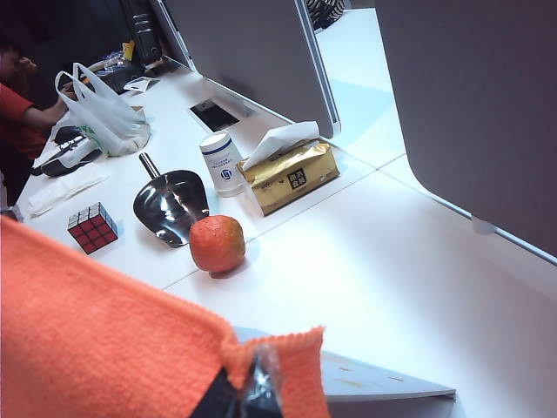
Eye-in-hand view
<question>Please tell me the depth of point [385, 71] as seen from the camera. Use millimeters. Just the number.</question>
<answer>939</answer>
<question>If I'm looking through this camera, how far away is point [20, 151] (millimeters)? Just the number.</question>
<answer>2082</answer>
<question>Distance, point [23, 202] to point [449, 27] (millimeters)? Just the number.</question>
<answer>1158</answer>
